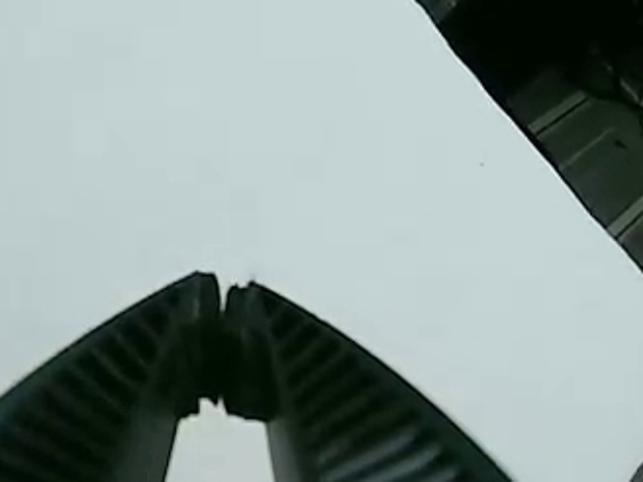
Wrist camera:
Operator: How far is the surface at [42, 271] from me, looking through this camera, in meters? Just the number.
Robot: 0.339
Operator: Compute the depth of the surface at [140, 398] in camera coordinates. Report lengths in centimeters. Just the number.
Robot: 11.1
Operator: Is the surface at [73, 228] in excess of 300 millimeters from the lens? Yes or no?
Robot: Yes
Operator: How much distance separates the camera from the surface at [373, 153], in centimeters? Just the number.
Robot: 44.4
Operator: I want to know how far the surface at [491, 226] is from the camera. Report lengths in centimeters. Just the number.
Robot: 45.7
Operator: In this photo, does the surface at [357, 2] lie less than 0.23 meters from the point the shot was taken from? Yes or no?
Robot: No
